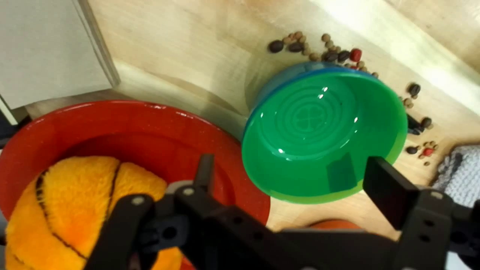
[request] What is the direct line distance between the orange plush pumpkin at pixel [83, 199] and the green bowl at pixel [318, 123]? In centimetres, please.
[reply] 19
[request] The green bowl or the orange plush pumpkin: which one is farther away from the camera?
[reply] green bowl
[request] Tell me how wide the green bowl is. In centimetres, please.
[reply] 12
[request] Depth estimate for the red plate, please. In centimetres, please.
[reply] 21
